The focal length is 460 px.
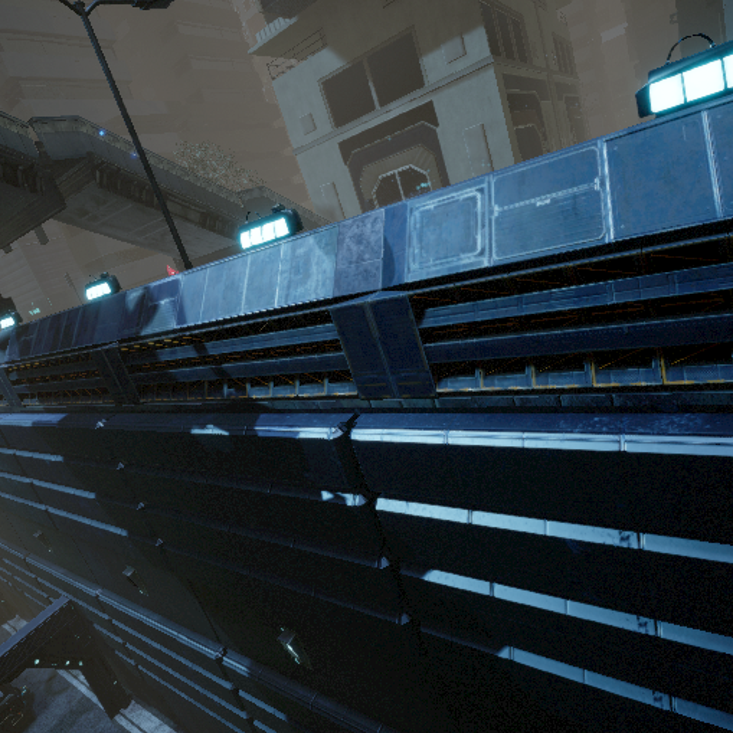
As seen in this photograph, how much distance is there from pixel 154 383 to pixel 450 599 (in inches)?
224

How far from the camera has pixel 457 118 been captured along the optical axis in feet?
69.1

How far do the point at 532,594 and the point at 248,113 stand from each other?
49701 millimetres

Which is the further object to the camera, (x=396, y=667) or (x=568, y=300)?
(x=396, y=667)

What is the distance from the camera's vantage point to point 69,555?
1477cm

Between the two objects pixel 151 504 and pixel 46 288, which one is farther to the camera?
pixel 46 288

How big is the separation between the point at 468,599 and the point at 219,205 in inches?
632

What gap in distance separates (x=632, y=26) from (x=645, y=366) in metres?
66.4

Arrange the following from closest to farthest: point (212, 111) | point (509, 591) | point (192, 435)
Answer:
point (509, 591), point (192, 435), point (212, 111)

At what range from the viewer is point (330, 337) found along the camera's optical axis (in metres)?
5.33

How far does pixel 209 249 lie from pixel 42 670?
19.6 metres

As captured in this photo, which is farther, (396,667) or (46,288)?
(46,288)

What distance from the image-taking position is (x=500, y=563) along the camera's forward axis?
489 centimetres

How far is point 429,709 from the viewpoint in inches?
287

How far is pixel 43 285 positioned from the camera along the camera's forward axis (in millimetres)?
32222

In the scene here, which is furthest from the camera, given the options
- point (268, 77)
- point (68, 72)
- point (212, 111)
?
point (268, 77)

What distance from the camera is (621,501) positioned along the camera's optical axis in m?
3.88

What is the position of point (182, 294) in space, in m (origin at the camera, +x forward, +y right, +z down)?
(7.08, -2.90, -1.15)

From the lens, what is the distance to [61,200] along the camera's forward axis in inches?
491

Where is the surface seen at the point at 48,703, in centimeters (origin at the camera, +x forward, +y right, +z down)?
(1902, -1261, 1321)

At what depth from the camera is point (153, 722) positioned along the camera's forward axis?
16857mm

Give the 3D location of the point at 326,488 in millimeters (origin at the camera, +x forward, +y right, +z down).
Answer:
(6098, -532, 1557)

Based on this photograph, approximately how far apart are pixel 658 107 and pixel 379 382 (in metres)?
3.77
